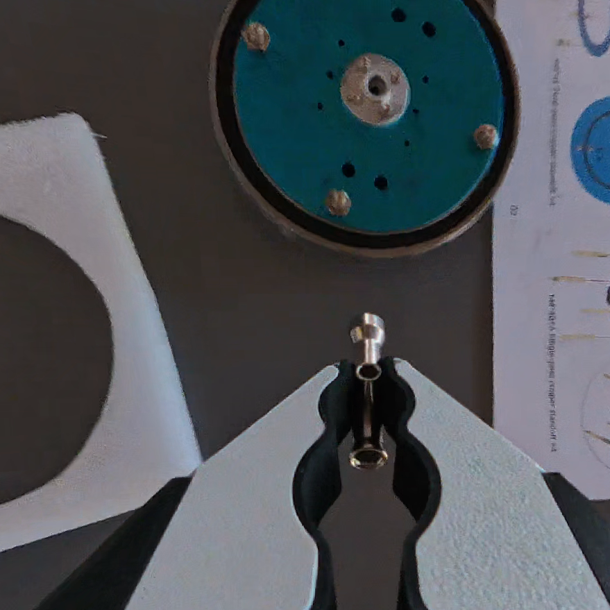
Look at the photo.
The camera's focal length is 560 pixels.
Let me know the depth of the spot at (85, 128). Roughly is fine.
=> Roughly 19cm.
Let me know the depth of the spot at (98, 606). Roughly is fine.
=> Roughly 7cm.
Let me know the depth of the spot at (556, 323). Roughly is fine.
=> Roughly 20cm.
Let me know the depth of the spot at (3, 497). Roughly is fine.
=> Roughly 17cm.
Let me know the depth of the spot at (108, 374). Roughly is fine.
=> Roughly 18cm.
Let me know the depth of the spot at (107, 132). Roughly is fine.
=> Roughly 20cm.
